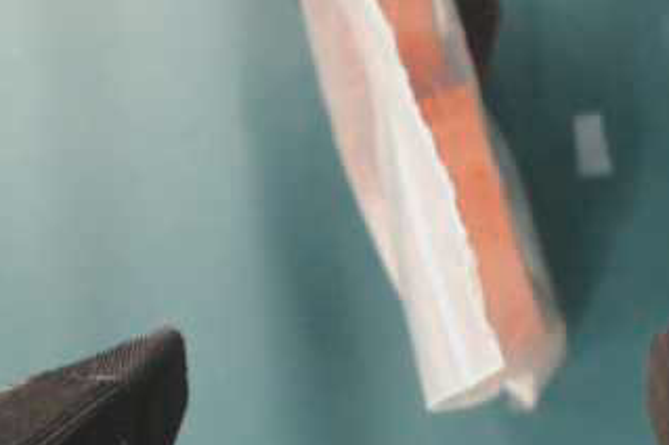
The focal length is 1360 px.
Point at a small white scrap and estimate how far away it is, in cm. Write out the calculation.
Pixel: (592, 141)
Edge pixels: (587, 112), (595, 179)
Size in pixels = sqrt((595 - 587)^2 + (179 - 112)^2) = 67 px
True size: about 2.0 cm
Depth = focal length * true size / size in pixels = 1360 * 2.0 / 67 = 40.6 cm
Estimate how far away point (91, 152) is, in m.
0.404
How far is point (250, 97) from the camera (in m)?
0.405
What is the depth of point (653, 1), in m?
0.405
